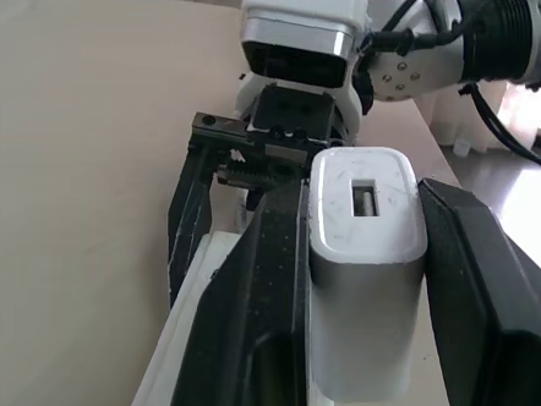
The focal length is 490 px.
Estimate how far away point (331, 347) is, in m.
0.10
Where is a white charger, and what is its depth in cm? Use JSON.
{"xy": [364, 287], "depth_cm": 8.6}
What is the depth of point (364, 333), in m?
0.09
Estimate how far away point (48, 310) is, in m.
0.20
